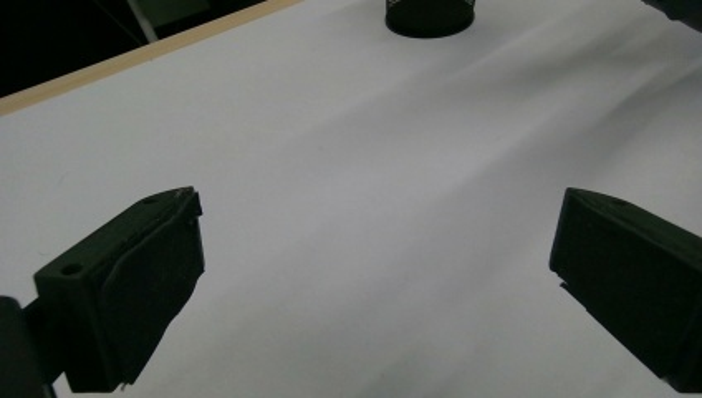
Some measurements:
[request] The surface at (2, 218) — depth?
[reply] 21.7cm
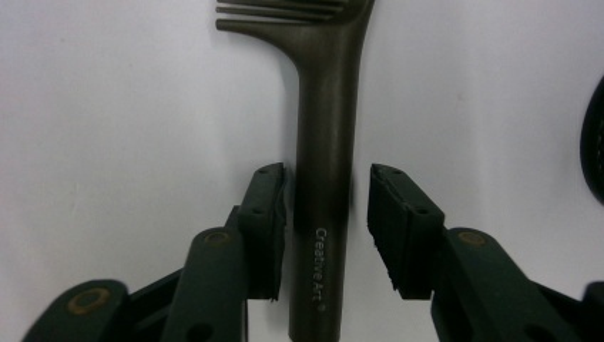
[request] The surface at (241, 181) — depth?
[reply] 10.8cm
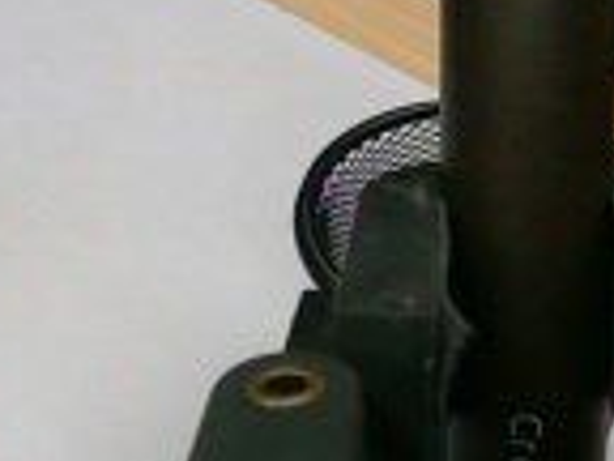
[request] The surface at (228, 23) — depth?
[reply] 46.8cm
